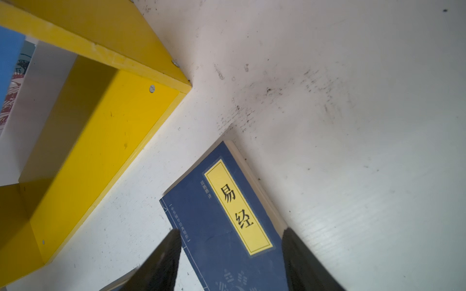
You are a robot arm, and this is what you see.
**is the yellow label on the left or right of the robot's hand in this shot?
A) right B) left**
A

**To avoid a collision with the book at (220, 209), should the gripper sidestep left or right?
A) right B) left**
A

